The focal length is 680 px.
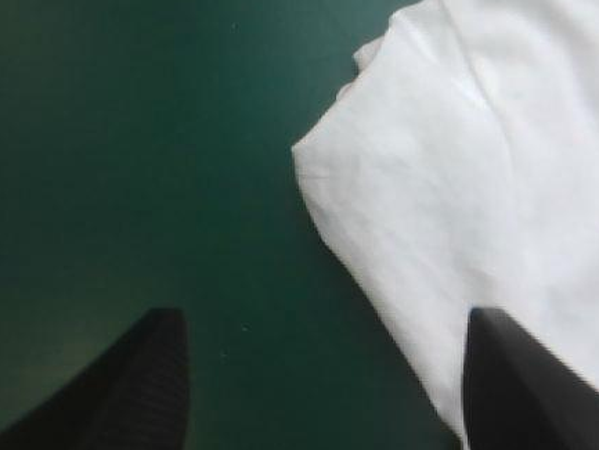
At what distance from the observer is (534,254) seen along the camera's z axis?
26.9 centimetres

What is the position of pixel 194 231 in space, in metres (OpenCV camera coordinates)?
(-0.044, 0.003, 0.291)

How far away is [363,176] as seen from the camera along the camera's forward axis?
280 mm

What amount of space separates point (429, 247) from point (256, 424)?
0.326 feet

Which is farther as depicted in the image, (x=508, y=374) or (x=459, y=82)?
(x=459, y=82)

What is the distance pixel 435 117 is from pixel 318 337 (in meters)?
0.10

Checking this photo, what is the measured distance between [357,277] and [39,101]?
159mm

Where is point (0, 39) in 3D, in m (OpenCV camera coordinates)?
(-0.133, -0.083, 0.308)

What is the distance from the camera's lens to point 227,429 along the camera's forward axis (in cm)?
28.4

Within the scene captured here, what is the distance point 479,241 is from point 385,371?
0.06m

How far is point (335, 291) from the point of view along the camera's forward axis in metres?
0.28

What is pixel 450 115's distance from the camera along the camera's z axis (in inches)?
11.04

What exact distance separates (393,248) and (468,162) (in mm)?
47

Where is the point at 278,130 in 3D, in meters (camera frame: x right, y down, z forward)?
(-0.009, -0.040, 0.291)

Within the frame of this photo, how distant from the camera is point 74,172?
0.981 feet

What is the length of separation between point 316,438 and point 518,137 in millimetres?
146

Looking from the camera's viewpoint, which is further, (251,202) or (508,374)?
(251,202)

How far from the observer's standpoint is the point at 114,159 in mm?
298

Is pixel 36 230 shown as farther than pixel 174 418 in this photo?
Yes

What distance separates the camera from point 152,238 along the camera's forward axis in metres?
0.29

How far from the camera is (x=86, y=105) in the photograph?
11.85 inches
